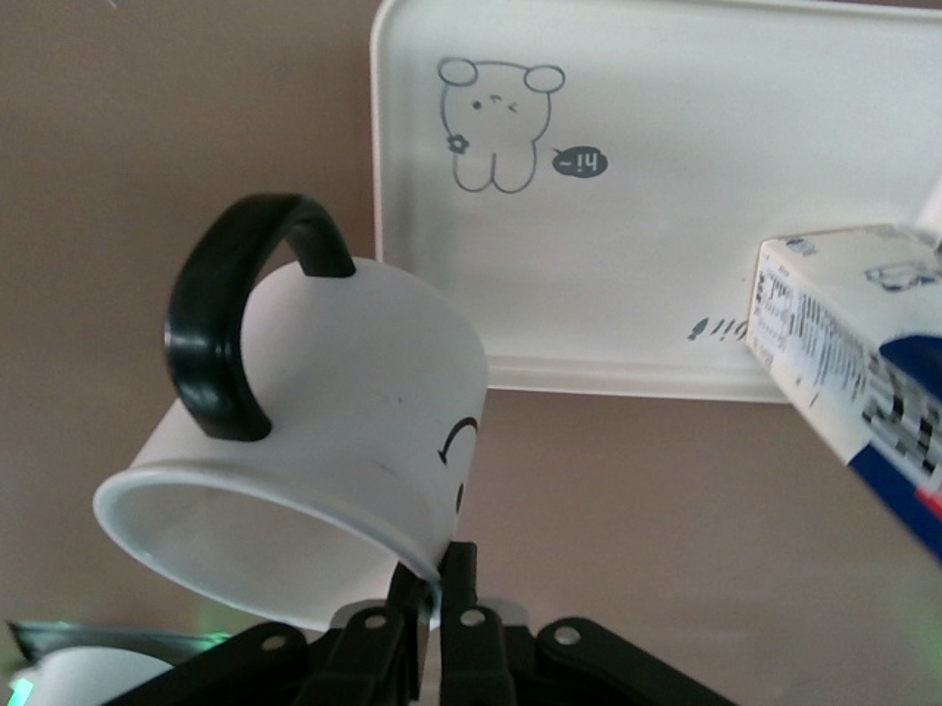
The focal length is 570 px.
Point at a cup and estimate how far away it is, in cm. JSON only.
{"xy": [305, 466], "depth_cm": 12.0}
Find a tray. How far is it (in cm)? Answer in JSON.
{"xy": [590, 161], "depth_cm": 28.8}
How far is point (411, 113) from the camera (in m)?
0.27
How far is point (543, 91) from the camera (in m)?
0.27
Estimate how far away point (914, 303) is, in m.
0.24
